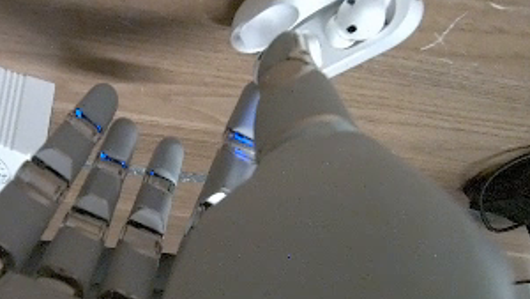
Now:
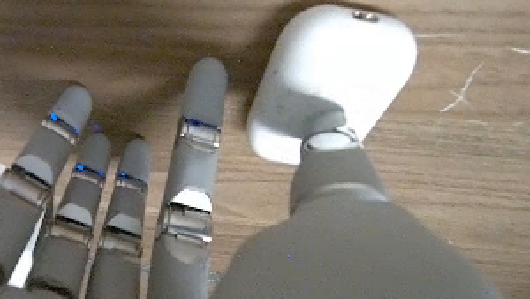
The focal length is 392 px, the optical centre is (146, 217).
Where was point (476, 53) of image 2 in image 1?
[463, 5]
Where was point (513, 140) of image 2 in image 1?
[466, 76]
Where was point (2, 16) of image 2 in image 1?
out of view
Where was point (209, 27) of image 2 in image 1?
out of view
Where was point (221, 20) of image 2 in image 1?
out of view
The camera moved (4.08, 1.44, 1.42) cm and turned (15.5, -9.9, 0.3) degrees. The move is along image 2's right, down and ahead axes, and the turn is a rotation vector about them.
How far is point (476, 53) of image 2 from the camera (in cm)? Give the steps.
Same point in image 1: (463, 5)
Lens distortion: small, but non-square pixels can throw off triangulation
Depth ≈ 13.5 cm
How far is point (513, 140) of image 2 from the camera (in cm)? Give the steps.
Same point in image 1: (466, 76)
Lens distortion: small, but non-square pixels can throw off triangulation
Depth ≈ 16.2 cm
